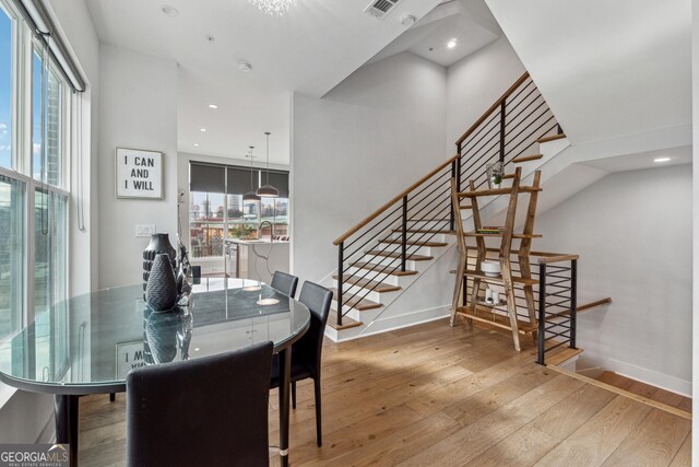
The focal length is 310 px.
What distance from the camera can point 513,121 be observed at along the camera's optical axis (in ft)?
14.9

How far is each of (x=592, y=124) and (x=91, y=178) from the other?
4.27m

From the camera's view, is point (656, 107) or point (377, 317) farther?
point (377, 317)

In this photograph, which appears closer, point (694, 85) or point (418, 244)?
point (694, 85)

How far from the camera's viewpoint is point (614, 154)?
276 centimetres

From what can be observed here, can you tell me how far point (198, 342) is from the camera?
1143mm

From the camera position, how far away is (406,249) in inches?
158

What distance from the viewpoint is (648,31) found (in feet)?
6.36

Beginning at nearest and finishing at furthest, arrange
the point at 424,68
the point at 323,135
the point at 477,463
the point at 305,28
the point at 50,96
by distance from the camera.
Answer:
1. the point at 477,463
2. the point at 50,96
3. the point at 305,28
4. the point at 323,135
5. the point at 424,68

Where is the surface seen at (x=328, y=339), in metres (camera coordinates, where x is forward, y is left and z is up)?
(3.23, 0.22, -1.12)

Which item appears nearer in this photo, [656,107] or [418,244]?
[656,107]

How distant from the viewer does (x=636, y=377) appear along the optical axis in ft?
11.6

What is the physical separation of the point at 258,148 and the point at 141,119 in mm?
3931

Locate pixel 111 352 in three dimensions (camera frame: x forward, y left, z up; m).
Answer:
(1.05, 0.82, -0.41)

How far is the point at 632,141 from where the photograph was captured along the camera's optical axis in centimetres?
265

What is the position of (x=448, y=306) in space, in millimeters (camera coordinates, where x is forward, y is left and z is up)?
(4012, -1296, -959)

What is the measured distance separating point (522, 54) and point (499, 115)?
2.32 meters

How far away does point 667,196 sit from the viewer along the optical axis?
3266 millimetres

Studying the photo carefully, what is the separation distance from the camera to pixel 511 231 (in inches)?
117

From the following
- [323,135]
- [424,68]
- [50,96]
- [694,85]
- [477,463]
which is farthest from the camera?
[424,68]

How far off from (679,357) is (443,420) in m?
3.14

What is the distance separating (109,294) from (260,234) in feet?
21.4

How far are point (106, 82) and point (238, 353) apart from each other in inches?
123
